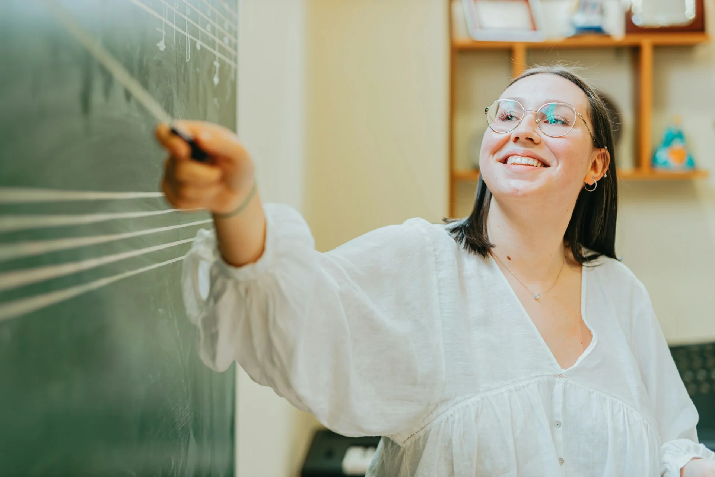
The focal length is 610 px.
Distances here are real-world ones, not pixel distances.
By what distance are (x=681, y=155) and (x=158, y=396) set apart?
9.23 feet

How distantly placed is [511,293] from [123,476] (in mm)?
785

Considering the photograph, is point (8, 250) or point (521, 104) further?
point (521, 104)

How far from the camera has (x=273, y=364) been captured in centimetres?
75

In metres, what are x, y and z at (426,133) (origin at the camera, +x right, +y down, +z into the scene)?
(0.30, -0.46, 2.70)

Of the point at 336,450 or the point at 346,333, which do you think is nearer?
the point at 346,333

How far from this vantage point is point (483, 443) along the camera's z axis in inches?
42.1

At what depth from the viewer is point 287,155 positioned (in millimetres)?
1919

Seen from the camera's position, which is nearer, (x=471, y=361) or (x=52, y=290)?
(x=52, y=290)

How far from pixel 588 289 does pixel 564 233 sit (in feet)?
0.46

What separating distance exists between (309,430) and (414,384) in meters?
1.82

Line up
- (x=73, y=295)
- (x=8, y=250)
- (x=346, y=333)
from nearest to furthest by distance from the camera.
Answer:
(x=8, y=250) → (x=73, y=295) → (x=346, y=333)

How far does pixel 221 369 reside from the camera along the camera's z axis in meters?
0.73

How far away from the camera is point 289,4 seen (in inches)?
78.4

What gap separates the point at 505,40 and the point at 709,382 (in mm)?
1776

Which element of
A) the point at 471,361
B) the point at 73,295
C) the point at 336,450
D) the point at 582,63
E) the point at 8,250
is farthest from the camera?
the point at 582,63

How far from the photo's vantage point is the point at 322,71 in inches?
106

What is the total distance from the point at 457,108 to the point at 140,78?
244 cm

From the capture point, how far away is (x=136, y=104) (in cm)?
68

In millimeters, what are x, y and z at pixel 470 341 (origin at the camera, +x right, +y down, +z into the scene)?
(210, 191, 1134)

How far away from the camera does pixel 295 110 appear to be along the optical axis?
6.98 feet

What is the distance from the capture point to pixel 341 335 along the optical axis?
0.84 m

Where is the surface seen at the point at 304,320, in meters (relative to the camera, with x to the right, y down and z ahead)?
(-0.06, 0.10, 0.74)
